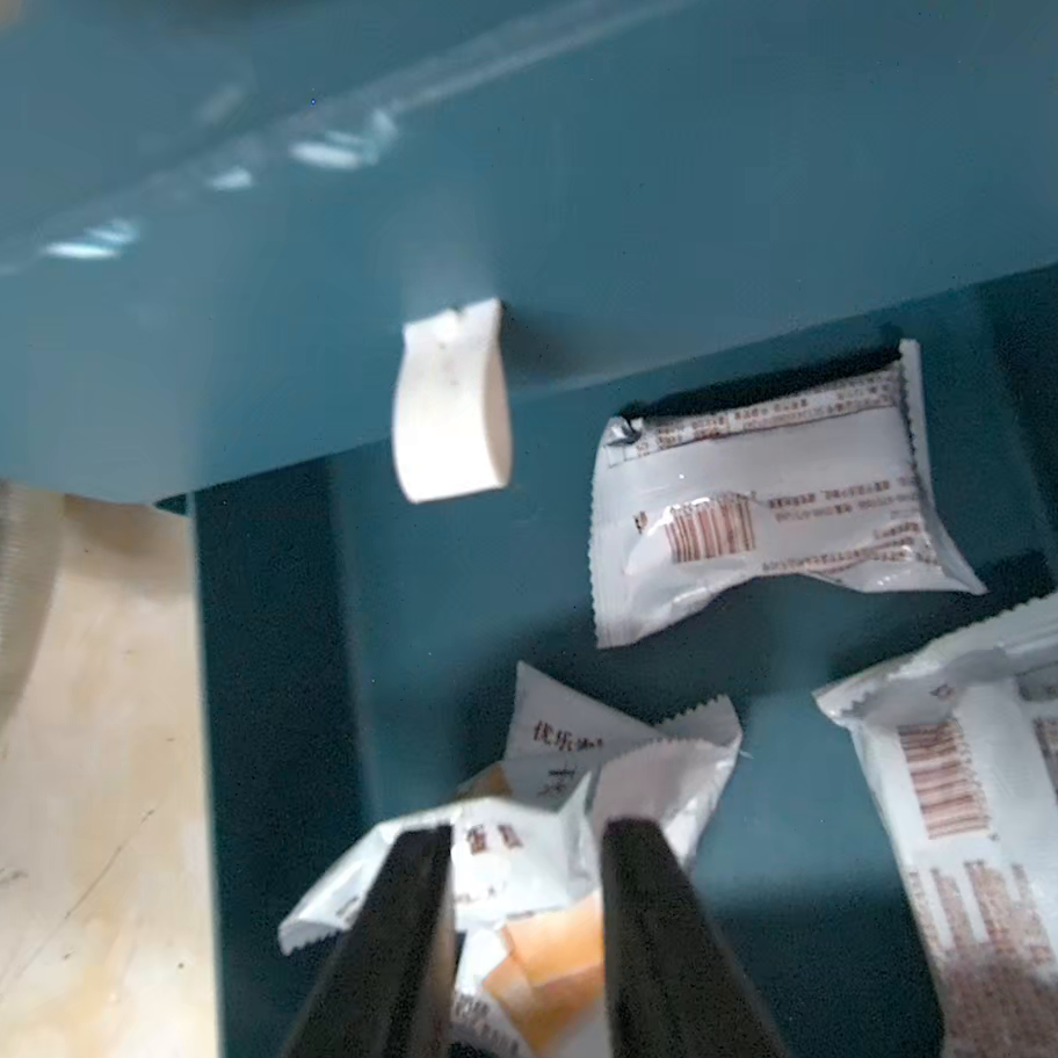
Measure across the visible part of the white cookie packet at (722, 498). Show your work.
Physical size ≈ 7.8 cm
Edges: (592, 518), (928, 468)
Apparent size = sqrt((928 - 592)^2 + (518 - 468)^2) = 340 px
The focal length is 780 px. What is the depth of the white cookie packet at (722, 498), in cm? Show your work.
Distance = focal length * physical size / apparent size = 780 * 7.8 / 340 = 17.9 cm
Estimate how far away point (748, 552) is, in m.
0.18
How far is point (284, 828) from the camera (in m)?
0.18
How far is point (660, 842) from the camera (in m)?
0.09
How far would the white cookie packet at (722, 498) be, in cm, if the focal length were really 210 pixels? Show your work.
Distance = focal length * physical size / apparent size = 210 * 7.8 / 340 = 4.8 cm
